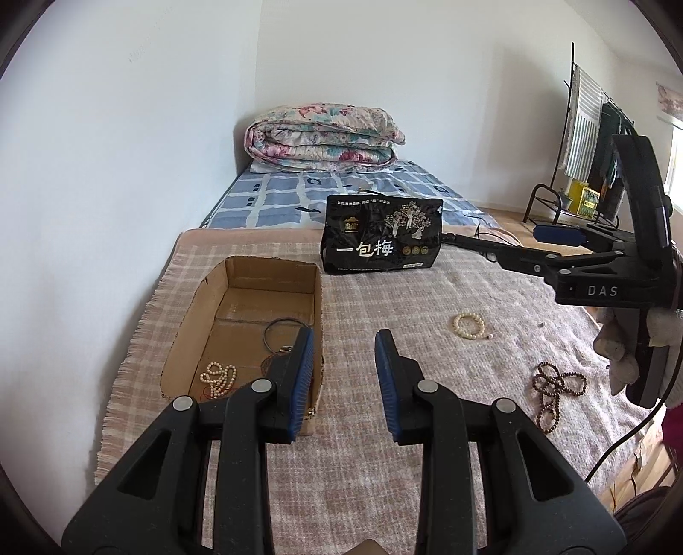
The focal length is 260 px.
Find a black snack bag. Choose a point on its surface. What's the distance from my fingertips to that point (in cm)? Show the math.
Where the fingertips would meet: at (342, 338), depth ≈ 13.1 cm
Black snack bag: at (371, 232), depth ≈ 47.5 cm
Forward = object depth - fingertip depth = 47.5 - 13.1 = 34.4 cm
Right of the fingertips ≈ 5.1 cm
Down from the fingertips ≈ -10.3 cm
Straight-line distance = √(forward² + right² + down²) = √(34.4² + 5.1² + (-10.3)²) = 36.3 cm
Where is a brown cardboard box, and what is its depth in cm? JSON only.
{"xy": [247, 291], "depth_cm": 42.4}
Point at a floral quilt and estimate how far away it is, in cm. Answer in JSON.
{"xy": [323, 137], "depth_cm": 107.7}
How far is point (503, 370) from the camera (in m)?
0.324
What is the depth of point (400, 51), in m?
1.199
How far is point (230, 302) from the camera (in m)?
0.395
